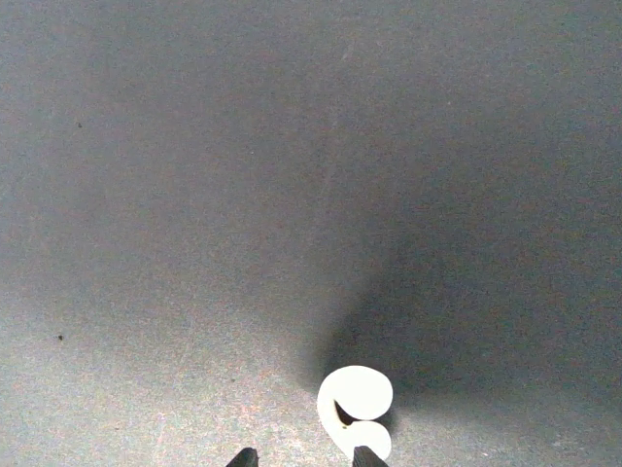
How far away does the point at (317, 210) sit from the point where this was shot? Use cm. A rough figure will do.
about 13 centimeters
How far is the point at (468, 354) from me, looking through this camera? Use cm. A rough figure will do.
about 12 centimeters
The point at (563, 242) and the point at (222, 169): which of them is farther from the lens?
the point at (222, 169)
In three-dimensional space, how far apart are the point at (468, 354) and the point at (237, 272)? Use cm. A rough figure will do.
about 8 centimeters
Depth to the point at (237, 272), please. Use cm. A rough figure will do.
about 14 centimeters
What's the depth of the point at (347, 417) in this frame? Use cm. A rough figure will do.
about 13 centimeters
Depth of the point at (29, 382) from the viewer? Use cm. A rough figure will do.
about 16 centimeters
